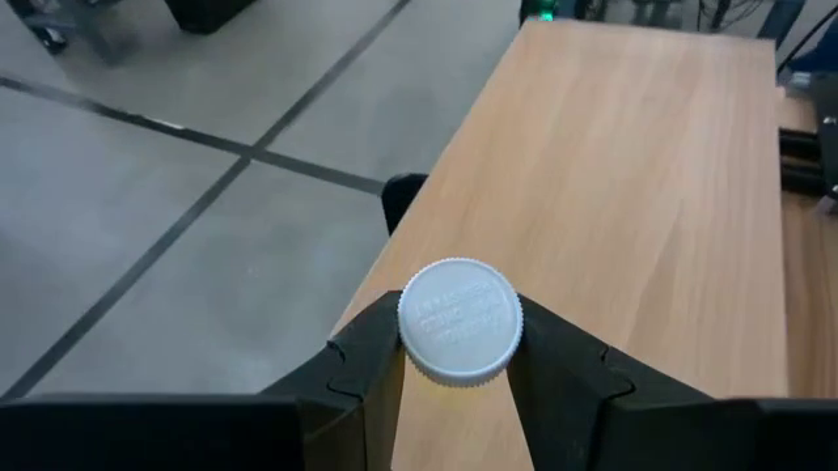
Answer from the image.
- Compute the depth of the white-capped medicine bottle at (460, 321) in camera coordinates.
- 9 centimeters
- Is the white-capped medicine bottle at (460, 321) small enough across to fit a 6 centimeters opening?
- yes
